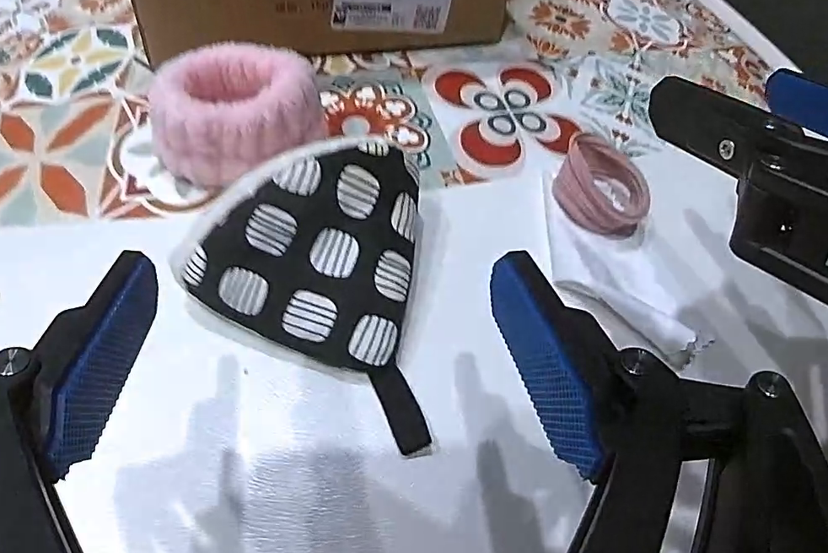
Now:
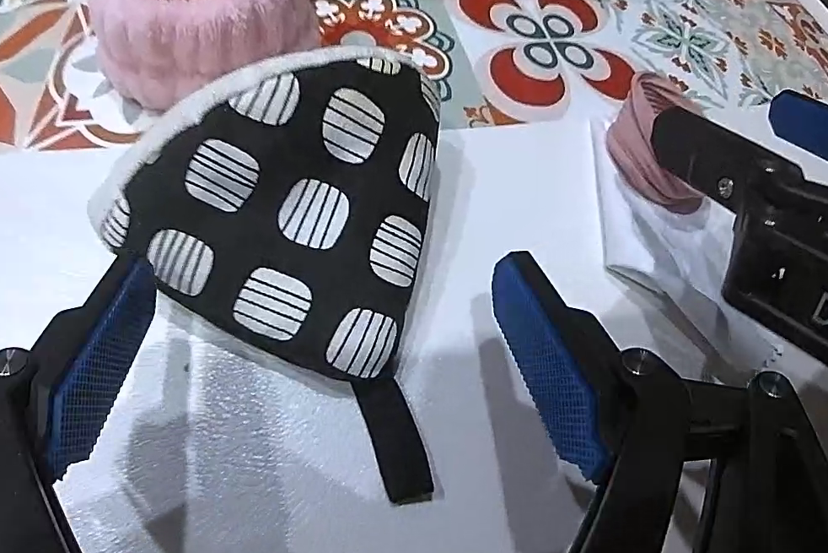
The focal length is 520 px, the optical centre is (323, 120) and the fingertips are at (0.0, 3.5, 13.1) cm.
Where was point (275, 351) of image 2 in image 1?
[312, 350]
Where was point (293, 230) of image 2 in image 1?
[321, 265]
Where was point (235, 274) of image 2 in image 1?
[283, 297]
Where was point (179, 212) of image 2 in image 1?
[242, 256]
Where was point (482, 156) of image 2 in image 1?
[455, 209]
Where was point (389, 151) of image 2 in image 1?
[383, 208]
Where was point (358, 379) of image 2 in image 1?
[372, 366]
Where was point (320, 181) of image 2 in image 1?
[337, 230]
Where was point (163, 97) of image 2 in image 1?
[212, 176]
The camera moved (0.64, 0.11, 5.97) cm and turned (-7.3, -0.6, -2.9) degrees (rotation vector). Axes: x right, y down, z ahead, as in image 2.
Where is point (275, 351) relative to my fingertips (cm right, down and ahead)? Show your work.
Match in image 1: (312, 350)
Lens distortion: noticeable, but triangulation still works here
Corrected for the turn = (312, 350) rotated by (7.3, 0.6, 2.9) degrees = (308, 274)
Shift in y = 274 - 351 = -77 px
Pixels from centre = 274 - 120 = 154 px
Depth = (focal length * move down - pixels from centre * move ahead) / shift = (520 * 0.11 - 154 * 5.97) / (-77) = (57.2 - 919.38) / (-77) = -862.18 / (-77) = 11.2 cm
Right of the camera ~ -1.1 cm
Down from the camera ~ 5.4 cm
From the fingertips = (right, down, depth) - fingertips = (-1.1, 5.4, 11.2) - (0.0, 3.5, 13.1) = (-1.1, 1.9, -1.9) cm
Between the fingers? maybe
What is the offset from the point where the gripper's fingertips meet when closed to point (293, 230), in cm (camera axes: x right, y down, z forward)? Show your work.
Match in image 1: (321, 265)
Lens distortion: small
Corrected for the turn = (321, 265) rotated by (7.3, 0.6, 2.9) degrees = (321, 196)
Shift in y = 196 - 230 = -34 px
Pixels from centre = 196 - 120 = 76 px
Depth = (focal length * move down - pixels from centre * move ahead) / shift = (520 * 0.11 - 76 * 5.97) / (-34) = (57.2 - 453.72) / (-34) = -396.52 / (-34) = 11.7 cm
Right of the camera = (x - centre x) * depth / focal length = (293 - 323) * 11.7 / 520 = -0.7 cm
Down from the camera = (y - centre y) * depth / focal length = (230 - 120) * 11.7 / 520 = 2.5 cm
From the fingertips = (right, down, depth) - fingertips = (-0.7, 2.5, 11.7) - (0.0, 3.5, 13.1) = (-0.7, -1.0, -1.4) cm
Between the fingers? maybe
